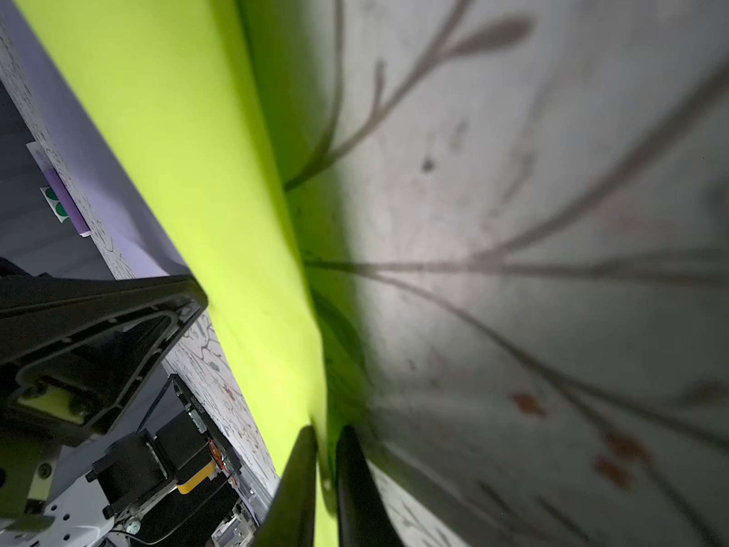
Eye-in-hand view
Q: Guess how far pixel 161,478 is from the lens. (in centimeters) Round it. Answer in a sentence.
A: Pixel 161,478 lies at roughly 39 cm from the camera.
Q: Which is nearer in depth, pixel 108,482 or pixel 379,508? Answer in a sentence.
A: Pixel 108,482 and pixel 379,508 differ in depth, and the closer of them is pixel 379,508.
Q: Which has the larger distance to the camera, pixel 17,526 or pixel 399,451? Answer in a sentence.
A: Of pixel 17,526 and pixel 399,451, the camera is farther from pixel 17,526.
